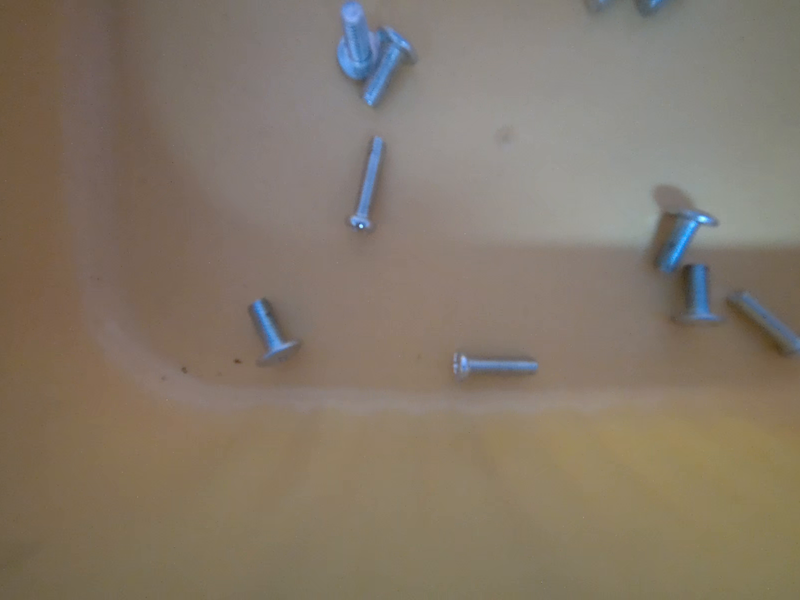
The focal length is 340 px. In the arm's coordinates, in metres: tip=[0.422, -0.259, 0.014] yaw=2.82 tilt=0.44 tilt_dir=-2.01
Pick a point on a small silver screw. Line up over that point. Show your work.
Small silver screw: at (692, 219)
Spot straight below the gripper: (411, 486)
Gap right in the image: about 0.074 m
Gap up in the image: about 0.070 m
Image right, in the arm's axes = (cos(yaw), sin(yaw)) = (cos(2.82), sin(2.82)) = (-0.949, 0.316)
Image up, in the arm's axes = (-sin(yaw), cos(yaw)) = (-0.316, -0.949)
Move = gap right * image right + gap up * image up = 0.074 * (-0.949, 0.316) + 0.070 * (-0.316, -0.949) = (-0.092, -0.043) m
New position = tip + move = (0.422, -0.259) + (-0.092, -0.043) = (0.330, -0.302) m
Length of the move = sqrt((-0.092)^2 + (-0.043)^2) = 0.102 m
Lined up before moving (within 0.02 m)? 0.102 >= 0.02, so no
